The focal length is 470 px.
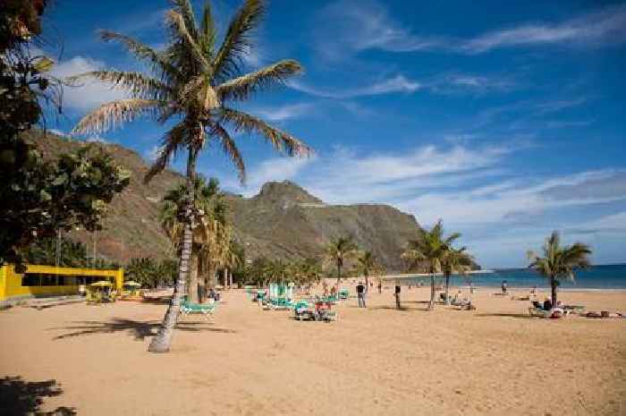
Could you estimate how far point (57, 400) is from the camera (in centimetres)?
731

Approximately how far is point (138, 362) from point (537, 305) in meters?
22.3

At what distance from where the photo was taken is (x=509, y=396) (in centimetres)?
845

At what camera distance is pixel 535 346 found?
47.1 ft

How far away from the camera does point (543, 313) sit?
2419 cm

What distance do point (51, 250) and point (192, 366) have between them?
155 ft

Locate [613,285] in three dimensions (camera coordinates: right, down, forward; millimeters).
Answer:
(45797, 11876, 71250)

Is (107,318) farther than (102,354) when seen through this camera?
Yes

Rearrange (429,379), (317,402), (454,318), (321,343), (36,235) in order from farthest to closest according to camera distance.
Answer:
(454,318)
(321,343)
(429,379)
(317,402)
(36,235)

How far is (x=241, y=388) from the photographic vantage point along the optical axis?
328 inches

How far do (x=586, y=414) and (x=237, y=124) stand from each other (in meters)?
9.97

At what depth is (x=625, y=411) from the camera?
777 cm

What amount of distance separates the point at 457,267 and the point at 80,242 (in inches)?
2005

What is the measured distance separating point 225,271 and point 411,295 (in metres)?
25.1

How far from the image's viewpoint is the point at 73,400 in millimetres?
7316

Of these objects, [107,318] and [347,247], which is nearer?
[107,318]

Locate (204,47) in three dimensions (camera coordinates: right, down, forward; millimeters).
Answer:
(-2757, -4062, 11844)

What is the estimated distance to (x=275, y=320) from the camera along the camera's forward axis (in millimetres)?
20375

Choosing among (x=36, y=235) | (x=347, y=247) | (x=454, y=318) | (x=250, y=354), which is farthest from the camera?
(x=347, y=247)

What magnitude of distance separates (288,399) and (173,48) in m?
8.87

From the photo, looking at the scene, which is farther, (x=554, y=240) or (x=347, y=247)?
(x=347, y=247)

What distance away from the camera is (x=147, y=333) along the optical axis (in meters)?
14.7

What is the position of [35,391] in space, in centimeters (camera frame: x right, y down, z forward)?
(-460, 304, 774)
